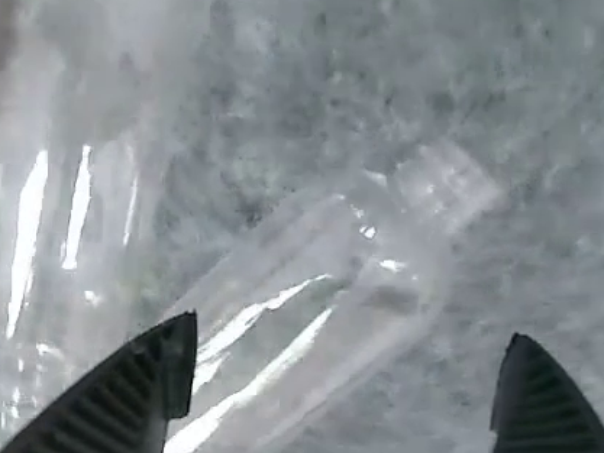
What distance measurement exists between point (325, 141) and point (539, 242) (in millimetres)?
62

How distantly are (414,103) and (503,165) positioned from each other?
2.8cm

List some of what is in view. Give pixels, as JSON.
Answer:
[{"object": "clear bottle", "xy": [329, 290]}]

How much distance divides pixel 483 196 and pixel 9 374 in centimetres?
13.8

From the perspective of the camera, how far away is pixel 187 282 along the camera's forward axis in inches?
6.78

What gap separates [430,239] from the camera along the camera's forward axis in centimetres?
17.0

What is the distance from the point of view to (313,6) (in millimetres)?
149

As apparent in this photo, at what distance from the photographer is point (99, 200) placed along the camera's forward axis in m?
0.163

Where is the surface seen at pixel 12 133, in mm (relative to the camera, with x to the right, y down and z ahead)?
(-71, -23, 157)

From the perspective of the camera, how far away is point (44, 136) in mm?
157

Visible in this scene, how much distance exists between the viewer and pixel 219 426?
0.189 m

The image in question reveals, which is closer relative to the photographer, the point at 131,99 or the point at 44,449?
the point at 44,449

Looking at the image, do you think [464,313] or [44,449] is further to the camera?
[464,313]

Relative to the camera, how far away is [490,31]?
6.00 inches

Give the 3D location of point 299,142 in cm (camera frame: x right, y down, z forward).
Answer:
(-0.1, -2.1, 16.0)

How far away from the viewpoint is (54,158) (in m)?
0.159

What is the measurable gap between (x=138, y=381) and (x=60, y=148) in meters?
0.072
